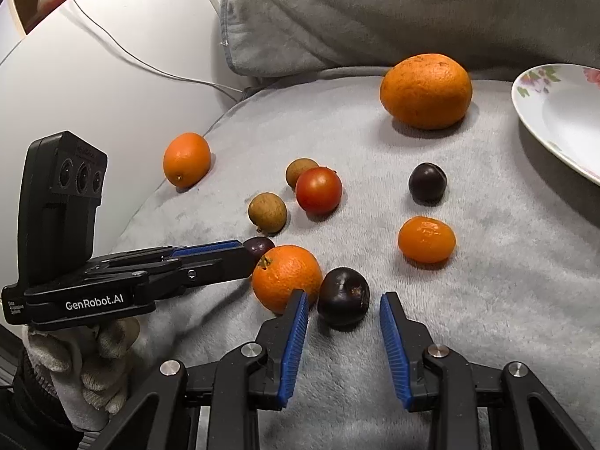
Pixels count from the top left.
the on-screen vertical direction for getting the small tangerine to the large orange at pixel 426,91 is up
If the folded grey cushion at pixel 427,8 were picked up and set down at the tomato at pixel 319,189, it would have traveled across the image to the left.
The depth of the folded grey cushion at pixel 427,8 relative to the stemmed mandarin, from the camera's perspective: farther.
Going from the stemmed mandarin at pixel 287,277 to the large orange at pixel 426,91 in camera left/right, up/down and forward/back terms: 8.5 cm to the right, 12.0 cm up and 4.0 cm forward.
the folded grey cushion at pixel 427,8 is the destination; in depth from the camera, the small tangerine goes farther
